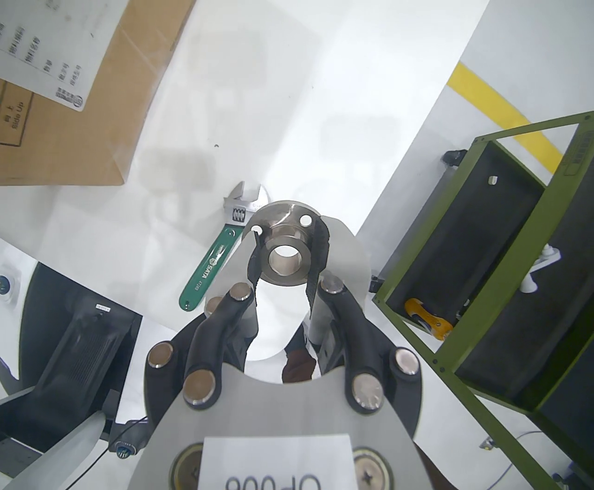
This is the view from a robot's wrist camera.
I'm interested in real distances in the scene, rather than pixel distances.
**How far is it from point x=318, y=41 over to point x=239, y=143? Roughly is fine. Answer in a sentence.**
I get 12 centimeters.

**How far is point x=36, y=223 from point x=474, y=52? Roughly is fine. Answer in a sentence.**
It's about 129 centimeters.

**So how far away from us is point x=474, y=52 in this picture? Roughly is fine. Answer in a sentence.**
It's 73 centimeters away.

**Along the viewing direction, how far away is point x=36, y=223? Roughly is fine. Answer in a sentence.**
The camera is 23 centimeters from point x=36, y=223.

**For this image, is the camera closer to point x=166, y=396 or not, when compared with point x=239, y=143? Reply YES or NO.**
YES.

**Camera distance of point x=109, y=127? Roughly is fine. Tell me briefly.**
Estimated at 17 centimeters.

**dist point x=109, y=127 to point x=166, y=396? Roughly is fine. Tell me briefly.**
Straight line: 20 centimeters.

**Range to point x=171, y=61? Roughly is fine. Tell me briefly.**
About 19 centimeters from the camera.

